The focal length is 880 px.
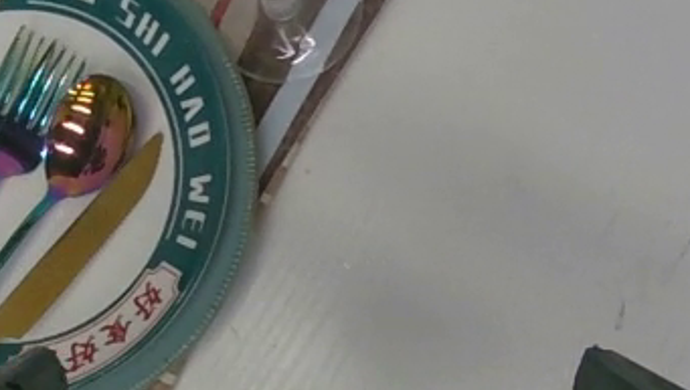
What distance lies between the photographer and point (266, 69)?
0.39 metres

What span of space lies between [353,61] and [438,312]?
118 millimetres

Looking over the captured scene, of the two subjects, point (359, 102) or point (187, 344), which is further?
point (359, 102)

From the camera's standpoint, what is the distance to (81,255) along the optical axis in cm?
36.8

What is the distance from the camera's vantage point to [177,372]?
0.38 m

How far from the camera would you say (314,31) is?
39.1cm

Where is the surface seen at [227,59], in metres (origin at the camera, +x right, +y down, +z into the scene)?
(-0.050, -0.057, 0.375)

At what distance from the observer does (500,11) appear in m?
0.40

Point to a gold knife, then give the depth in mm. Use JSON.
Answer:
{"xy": [77, 243], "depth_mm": 368}

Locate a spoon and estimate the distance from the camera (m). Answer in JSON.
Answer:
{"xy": [88, 132], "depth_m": 0.361}

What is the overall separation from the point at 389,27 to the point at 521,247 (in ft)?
0.37

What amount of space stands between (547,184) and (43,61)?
0.737 ft

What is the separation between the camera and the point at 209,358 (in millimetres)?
383

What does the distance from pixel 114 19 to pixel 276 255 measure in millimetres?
124

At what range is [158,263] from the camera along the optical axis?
14.39 inches

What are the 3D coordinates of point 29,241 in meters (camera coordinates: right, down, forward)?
(-0.137, 0.020, 0.376)

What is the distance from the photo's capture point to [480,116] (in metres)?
0.39
